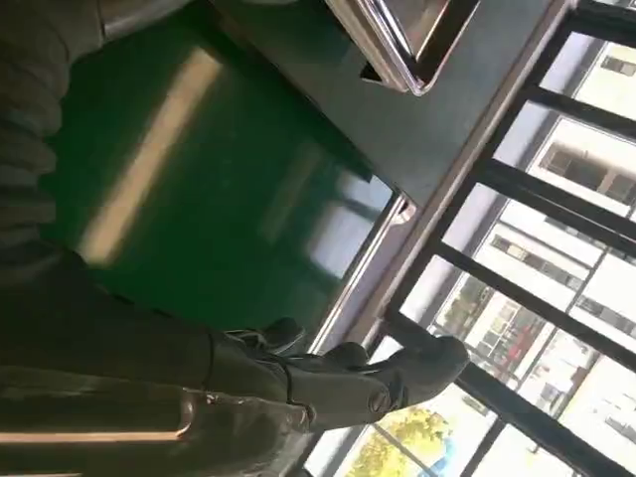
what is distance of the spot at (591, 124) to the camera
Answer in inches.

103.6 in

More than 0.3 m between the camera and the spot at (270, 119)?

Yes

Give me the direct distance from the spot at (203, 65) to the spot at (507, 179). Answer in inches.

105.7 in

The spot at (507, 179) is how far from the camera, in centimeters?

266.6 cm

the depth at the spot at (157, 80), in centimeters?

30.7 cm

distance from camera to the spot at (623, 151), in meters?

2.564 m

